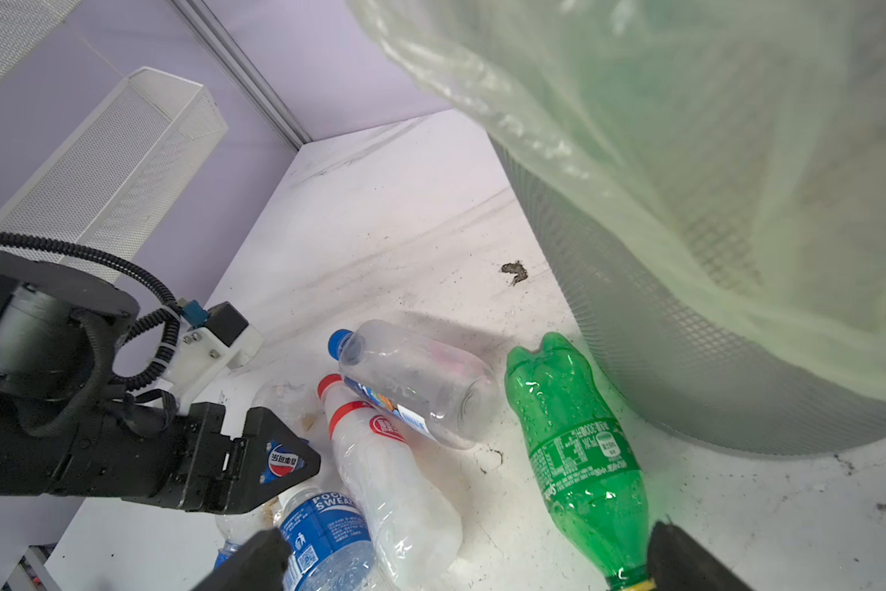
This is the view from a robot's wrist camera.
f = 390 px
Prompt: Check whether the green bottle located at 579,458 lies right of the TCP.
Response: Yep

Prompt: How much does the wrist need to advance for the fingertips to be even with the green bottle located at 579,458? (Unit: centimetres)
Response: Around 10.2 centimetres

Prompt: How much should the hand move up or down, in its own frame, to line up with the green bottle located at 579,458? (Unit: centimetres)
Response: Down by 7.0 centimetres

